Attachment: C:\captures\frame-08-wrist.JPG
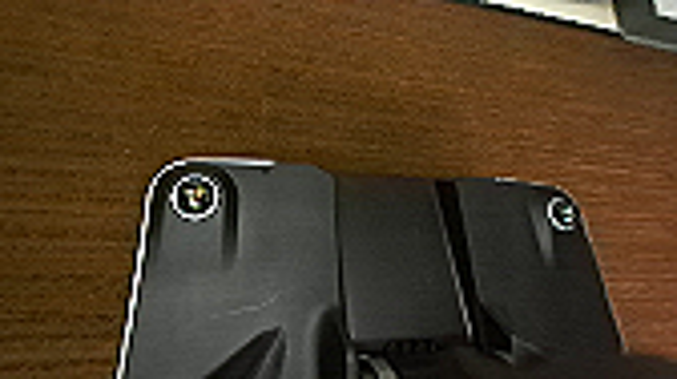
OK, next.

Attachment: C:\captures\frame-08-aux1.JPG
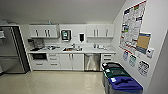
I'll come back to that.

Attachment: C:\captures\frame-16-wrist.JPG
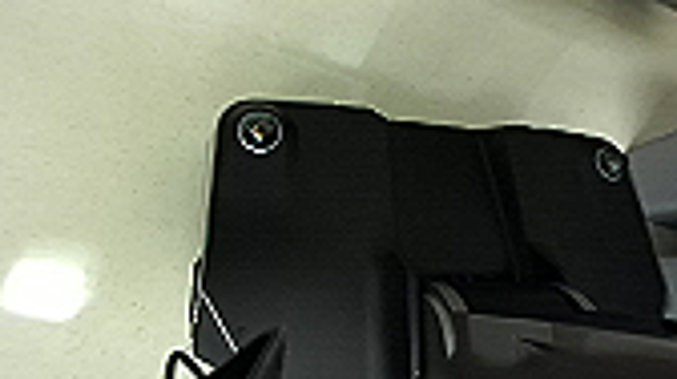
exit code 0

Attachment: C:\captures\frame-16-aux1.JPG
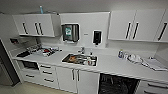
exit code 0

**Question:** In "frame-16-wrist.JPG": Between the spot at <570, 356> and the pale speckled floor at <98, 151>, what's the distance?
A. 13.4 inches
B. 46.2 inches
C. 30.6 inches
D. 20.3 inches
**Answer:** C

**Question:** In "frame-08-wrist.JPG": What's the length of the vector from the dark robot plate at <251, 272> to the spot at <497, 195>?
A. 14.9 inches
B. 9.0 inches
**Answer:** A

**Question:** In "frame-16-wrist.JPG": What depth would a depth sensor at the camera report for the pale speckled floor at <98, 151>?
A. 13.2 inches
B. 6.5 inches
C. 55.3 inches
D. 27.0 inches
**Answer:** D

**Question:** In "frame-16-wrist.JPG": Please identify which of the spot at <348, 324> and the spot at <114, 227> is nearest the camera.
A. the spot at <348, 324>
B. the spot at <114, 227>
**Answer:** A

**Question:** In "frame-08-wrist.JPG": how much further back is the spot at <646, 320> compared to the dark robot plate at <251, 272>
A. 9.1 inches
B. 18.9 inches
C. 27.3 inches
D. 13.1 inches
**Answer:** B

